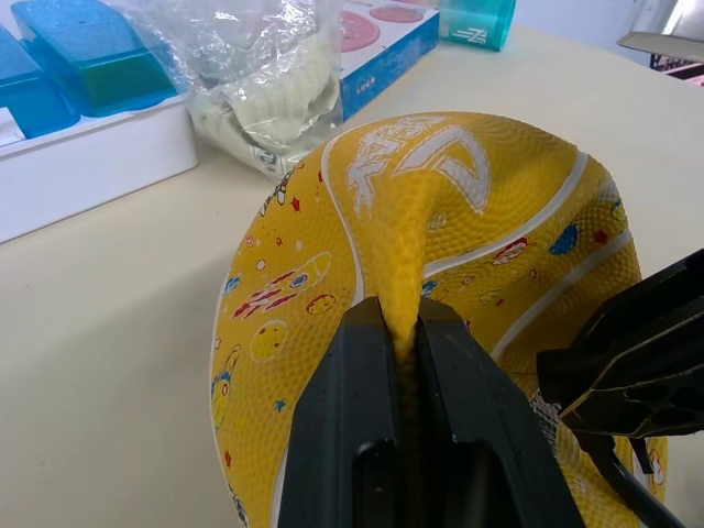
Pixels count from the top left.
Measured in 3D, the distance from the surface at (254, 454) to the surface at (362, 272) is 53 millimeters.
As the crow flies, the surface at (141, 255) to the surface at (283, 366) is 213 millimeters.
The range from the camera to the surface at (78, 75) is 270 millimeters.
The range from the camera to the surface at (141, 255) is 284 millimeters.
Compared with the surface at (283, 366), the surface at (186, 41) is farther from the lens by 164 millimeters.
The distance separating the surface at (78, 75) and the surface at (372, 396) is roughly 309 millimeters.
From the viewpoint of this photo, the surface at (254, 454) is 105 millimeters away.
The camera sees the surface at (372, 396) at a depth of 63 millimeters.
